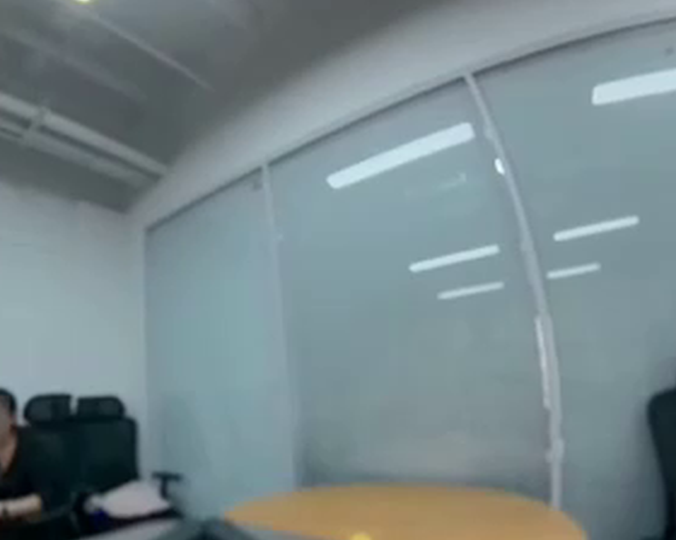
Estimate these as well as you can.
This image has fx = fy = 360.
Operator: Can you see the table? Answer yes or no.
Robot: yes
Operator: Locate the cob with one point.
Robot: not in the image
